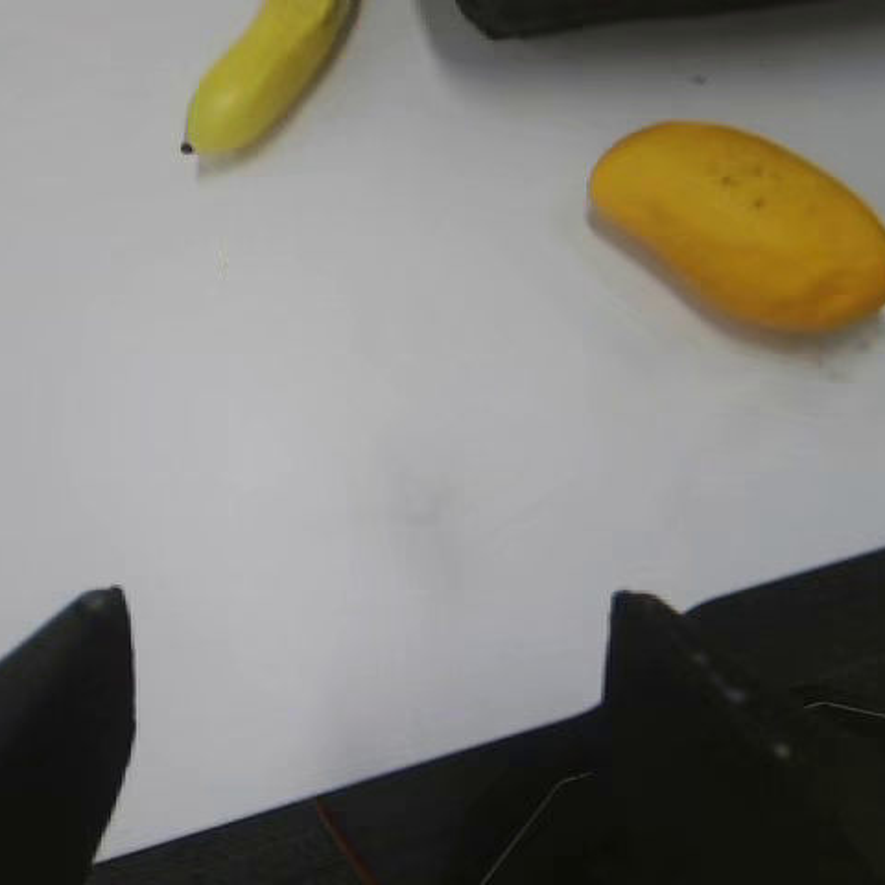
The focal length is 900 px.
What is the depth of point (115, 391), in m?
0.419
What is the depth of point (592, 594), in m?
0.379
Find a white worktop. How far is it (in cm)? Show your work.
Pixel: (310, 463)
Edge pixels: (346, 47), (346, 780)
Apparent span = 780 - 47 = 733 px
Physical span: about 35.8 cm
Depth = focal length * physical span / apparent span = 900 * 35.8 / 733 = 44.0 cm
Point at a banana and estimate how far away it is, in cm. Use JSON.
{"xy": [262, 76], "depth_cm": 43.0}
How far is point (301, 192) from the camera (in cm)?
45.2
